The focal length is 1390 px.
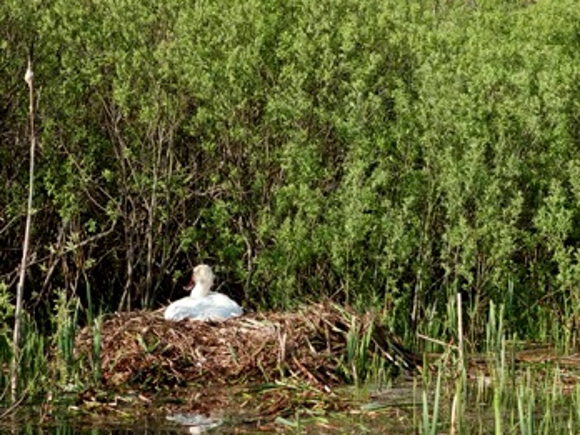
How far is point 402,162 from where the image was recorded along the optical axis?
14.8 m

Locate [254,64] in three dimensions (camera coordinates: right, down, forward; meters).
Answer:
(-0.36, -1.56, 14.16)

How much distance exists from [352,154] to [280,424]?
17.0ft

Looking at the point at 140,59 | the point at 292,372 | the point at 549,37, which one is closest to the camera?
the point at 292,372

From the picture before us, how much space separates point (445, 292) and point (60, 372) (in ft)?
18.9

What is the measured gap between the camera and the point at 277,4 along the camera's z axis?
48.3 ft

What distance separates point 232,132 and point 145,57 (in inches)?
45.8

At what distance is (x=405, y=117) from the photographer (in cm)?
1455

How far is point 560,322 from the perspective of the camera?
15.1 m

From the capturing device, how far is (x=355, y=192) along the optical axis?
1359 centimetres

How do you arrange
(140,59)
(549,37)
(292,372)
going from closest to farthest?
(292,372), (140,59), (549,37)

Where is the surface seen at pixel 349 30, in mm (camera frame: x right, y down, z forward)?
(603, -1908, 14128)

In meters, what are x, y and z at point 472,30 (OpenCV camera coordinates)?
(2.20, -2.25, 16.59)

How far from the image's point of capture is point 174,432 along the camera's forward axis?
9109 mm

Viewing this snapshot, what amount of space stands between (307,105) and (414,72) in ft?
5.41

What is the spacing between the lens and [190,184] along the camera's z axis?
49.1ft

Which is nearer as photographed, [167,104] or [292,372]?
[292,372]

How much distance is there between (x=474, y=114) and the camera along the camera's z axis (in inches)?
564

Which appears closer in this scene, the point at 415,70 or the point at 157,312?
the point at 157,312

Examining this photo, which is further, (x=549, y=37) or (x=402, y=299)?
(x=549, y=37)

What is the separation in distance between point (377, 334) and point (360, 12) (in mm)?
4837

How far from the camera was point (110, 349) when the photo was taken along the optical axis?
11.1 metres

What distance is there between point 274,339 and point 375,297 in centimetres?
284
